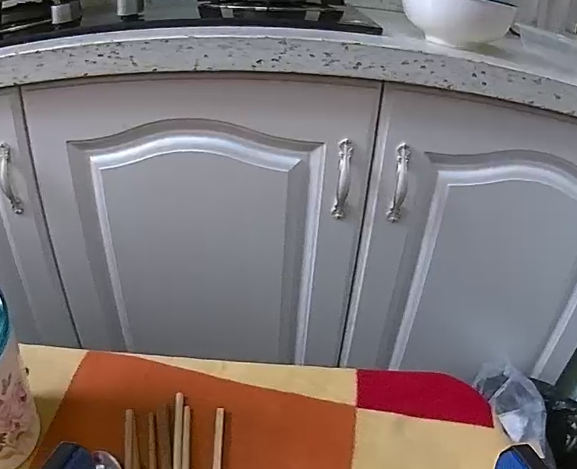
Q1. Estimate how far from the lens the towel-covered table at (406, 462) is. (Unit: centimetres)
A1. 34.6 centimetres

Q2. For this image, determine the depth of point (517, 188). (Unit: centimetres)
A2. 59.2 centimetres

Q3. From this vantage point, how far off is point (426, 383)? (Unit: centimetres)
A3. 41.8 centimetres

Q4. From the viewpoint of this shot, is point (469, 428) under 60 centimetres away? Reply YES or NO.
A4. YES

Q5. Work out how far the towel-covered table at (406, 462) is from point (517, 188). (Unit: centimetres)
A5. 40.7 centimetres

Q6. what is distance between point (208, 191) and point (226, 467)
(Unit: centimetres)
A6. 36.2 centimetres

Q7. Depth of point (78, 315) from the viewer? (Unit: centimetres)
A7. 72.2 centimetres

